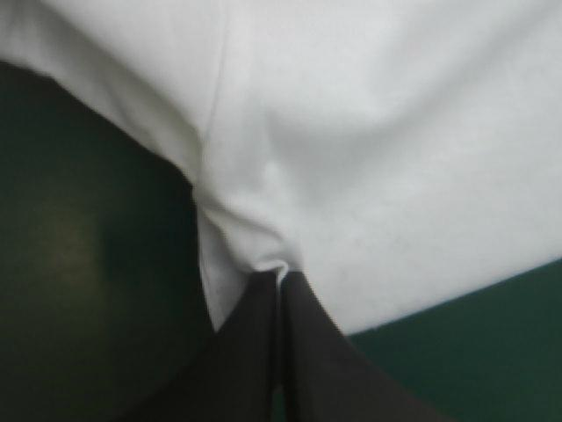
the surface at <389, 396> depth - 6.4 cm
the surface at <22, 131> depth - 13.2 cm
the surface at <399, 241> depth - 14.3 cm
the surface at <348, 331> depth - 14.2 cm
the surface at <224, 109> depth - 12.7 cm
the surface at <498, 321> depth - 15.2 cm
